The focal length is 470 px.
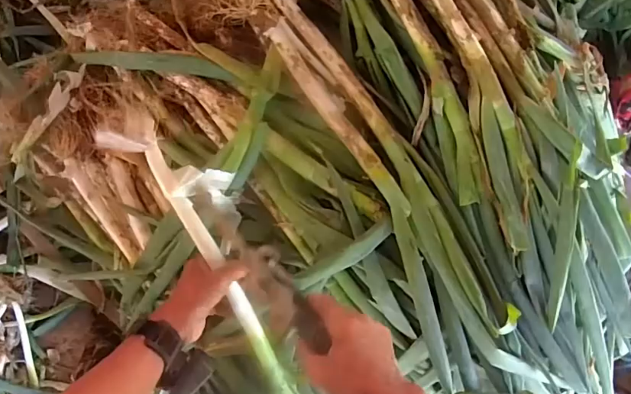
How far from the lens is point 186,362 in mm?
458

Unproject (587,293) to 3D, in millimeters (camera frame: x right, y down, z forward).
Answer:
(389, 118, 577)

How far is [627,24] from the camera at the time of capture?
1.13m

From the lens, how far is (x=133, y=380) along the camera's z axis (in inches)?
15.23

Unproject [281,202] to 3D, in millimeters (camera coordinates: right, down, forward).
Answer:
(-46, 7, 639)

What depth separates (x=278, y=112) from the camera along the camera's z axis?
2.092 ft

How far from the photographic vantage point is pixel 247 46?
2.151 feet

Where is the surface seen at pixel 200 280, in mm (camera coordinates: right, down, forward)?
(-128, 92, 507)

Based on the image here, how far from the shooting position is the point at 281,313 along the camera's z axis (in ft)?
1.50

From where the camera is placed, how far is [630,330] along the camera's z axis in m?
0.58

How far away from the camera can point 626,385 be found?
1447 millimetres

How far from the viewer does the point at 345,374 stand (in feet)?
1.41
